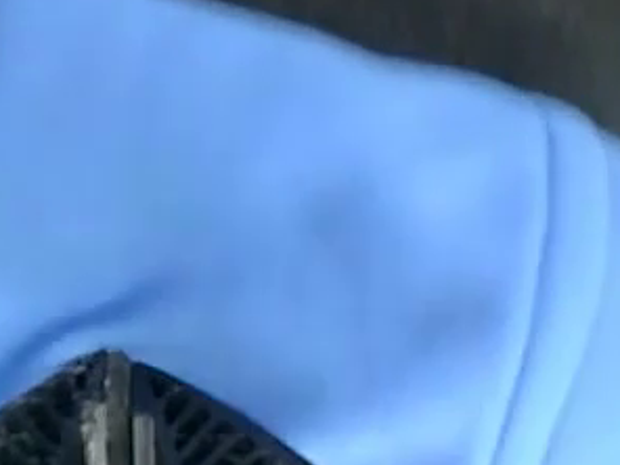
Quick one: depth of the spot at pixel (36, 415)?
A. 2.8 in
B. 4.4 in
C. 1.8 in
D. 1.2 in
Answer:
B. 4.4 in
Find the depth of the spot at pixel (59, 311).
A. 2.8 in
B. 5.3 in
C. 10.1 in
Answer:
B. 5.3 in
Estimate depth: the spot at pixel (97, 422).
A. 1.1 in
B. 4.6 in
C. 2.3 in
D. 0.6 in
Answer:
B. 4.6 in
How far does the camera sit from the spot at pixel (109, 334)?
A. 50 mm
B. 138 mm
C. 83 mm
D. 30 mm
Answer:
B. 138 mm
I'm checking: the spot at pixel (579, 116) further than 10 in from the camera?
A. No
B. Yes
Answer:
A. No
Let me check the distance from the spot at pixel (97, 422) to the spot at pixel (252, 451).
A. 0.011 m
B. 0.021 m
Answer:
B. 0.021 m
